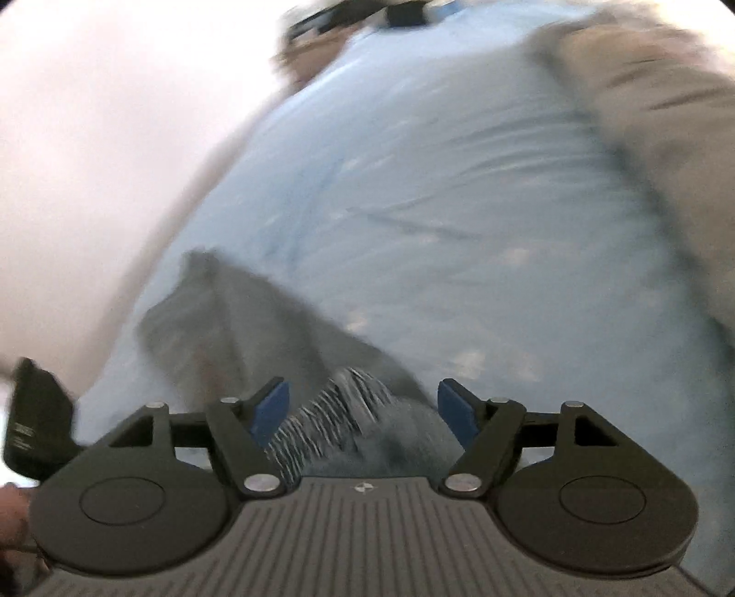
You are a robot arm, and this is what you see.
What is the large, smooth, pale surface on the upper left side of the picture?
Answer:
It looks like a white wall
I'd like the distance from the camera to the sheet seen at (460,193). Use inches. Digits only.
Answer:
16.0
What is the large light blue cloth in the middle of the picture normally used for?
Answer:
It looks like a bed sheet, which is used to cover a mattress for sleeping.
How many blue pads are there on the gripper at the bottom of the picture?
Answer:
Two
